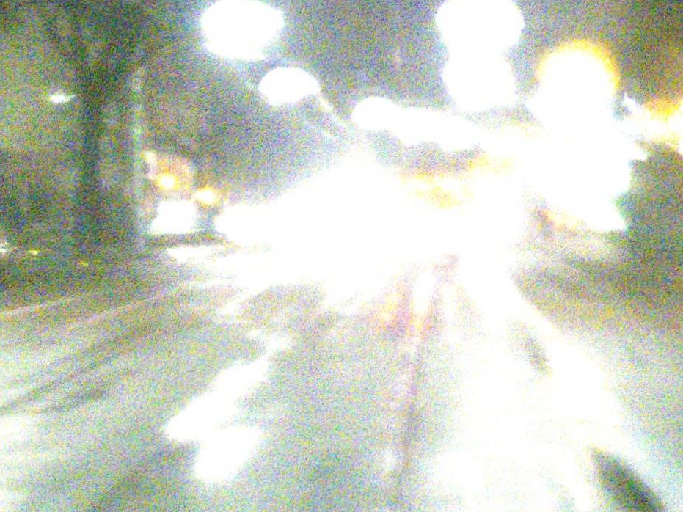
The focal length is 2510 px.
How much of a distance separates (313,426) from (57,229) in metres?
46.4

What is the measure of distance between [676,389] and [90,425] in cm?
513

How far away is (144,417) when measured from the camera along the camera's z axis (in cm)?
1768

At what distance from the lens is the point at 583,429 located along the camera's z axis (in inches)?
647

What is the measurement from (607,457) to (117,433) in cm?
351

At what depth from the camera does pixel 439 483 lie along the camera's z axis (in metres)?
13.5

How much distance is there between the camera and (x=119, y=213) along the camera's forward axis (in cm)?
7028

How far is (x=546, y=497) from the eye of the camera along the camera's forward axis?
12.6 m

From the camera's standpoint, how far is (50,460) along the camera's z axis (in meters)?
14.6

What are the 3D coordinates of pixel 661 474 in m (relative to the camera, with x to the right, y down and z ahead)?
(1.79, 1.22, 13.99)

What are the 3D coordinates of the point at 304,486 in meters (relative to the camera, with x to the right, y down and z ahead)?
(-0.20, 1.20, 13.25)

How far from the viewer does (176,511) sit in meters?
12.3

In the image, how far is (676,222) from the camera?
7098 centimetres

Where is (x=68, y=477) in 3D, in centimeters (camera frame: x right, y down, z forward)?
(-148, 120, 1377)

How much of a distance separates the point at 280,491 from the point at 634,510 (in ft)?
6.58

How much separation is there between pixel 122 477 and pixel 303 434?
1.56 m

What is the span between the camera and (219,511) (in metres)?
11.9
